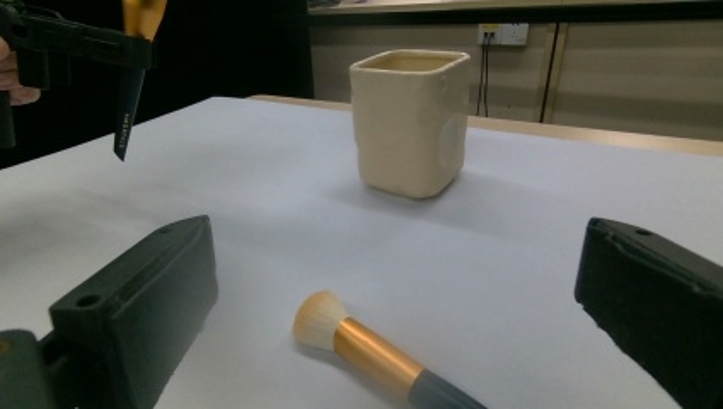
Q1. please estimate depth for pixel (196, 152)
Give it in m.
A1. ~0.462 m

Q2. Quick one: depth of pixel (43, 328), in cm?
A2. ~23.1 cm

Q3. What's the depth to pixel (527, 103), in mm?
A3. ~1422 mm

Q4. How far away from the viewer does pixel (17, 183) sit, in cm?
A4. ~42.8 cm

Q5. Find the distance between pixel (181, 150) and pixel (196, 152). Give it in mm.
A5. ~25 mm

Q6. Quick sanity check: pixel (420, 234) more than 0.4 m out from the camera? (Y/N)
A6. N

